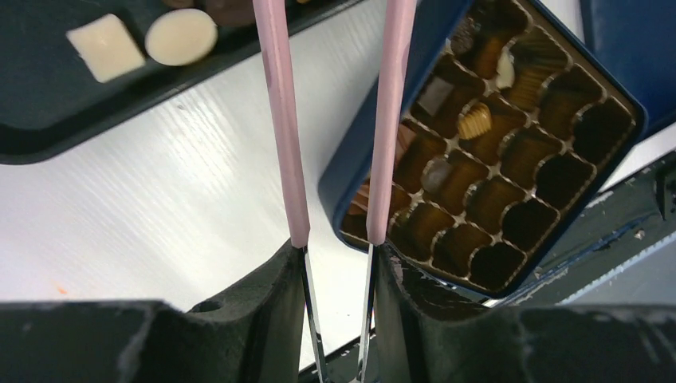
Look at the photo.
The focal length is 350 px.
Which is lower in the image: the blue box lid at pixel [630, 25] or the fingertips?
The fingertips.

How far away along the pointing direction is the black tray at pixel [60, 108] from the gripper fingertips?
About 90 millimetres.

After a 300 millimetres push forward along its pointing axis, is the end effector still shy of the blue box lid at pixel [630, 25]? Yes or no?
No.

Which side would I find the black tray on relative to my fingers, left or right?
Left.

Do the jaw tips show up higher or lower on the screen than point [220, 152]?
Lower.

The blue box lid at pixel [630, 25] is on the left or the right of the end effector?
Right.

